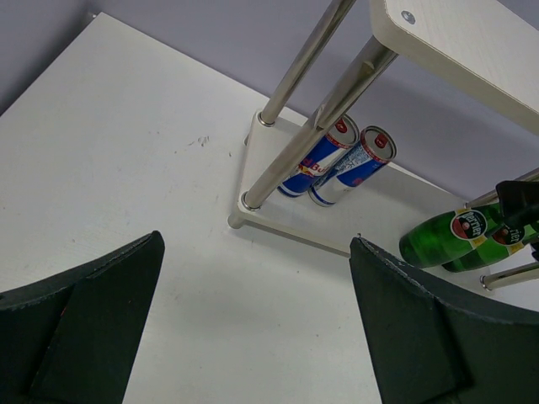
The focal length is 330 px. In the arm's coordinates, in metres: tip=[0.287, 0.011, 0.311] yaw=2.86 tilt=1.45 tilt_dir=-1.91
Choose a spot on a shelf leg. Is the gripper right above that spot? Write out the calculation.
Shelf leg: at (375, 56)
Spot straight below the gripper: (152, 341)
Error right in the image ≈ 0.081 m
Error up in the image ≈ 0.159 m
Image right, in the arm's axes = (cos(yaw), sin(yaw)) = (cos(2.86), sin(2.86)) = (-0.961, 0.278)
Image up, in the arm's axes = (-sin(yaw), cos(yaw)) = (-0.278, -0.961)
Move = error right · image right + error up · image up = 0.081 · (-0.961, 0.278) + 0.159 · (-0.278, -0.961) = (-0.122, -0.130) m
Goal = tip + move = (0.287, 0.011) + (-0.122, -0.130) = (0.165, -0.119) m
Distance to move = √((-0.122)² + (-0.130)²) = 0.178 m
Lined up (within 0.02 m)? 0.178 ≥ 0.02, so no
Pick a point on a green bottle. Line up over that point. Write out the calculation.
Green bottle: at (448, 236)
Spot straight below the gripper: (152, 341)
Error right in the image ≈ 0.346 m
Error up in the image ≈ 0.141 m
Image right, in the arm's axes = (cos(yaw), sin(yaw)) = (cos(2.86), sin(2.86)) = (-0.961, 0.278)
Image up, in the arm's axes = (-sin(yaw), cos(yaw)) = (-0.278, -0.961)
Move = error right · image right + error up · image up = 0.346 · (-0.961, 0.278) + 0.141 · (-0.278, -0.961) = (-0.372, -0.039) m
Goal = tip + move = (0.287, 0.011) + (-0.372, -0.039) = (-0.085, -0.028) m
Distance to move = √((-0.372)² + (-0.039)²) = 0.374 m
Lined up before moving (within 0.02 m)? 0.374 ≥ 0.02, so no
